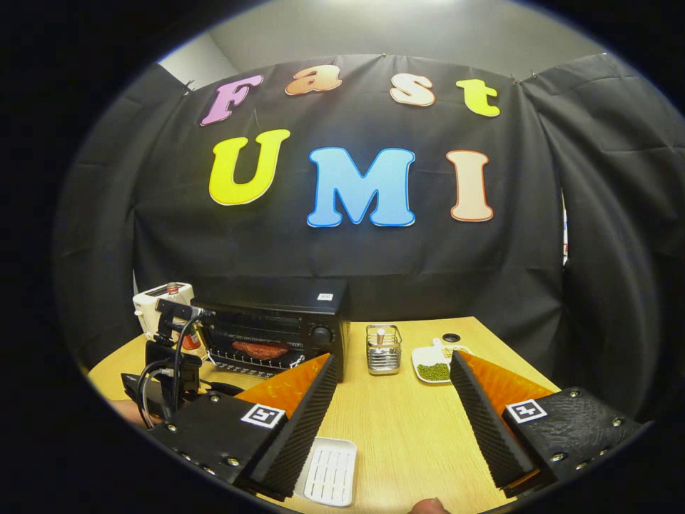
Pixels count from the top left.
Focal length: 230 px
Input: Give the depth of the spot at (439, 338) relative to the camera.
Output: Approx. 56 centimeters.
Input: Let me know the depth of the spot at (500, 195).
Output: Approx. 65 centimeters.
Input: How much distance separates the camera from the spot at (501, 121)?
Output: Approx. 62 centimeters.
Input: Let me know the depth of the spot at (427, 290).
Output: Approx. 71 centimeters.
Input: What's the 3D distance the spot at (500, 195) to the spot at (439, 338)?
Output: Approx. 60 centimeters.
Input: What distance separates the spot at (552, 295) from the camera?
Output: Approx. 59 centimeters.
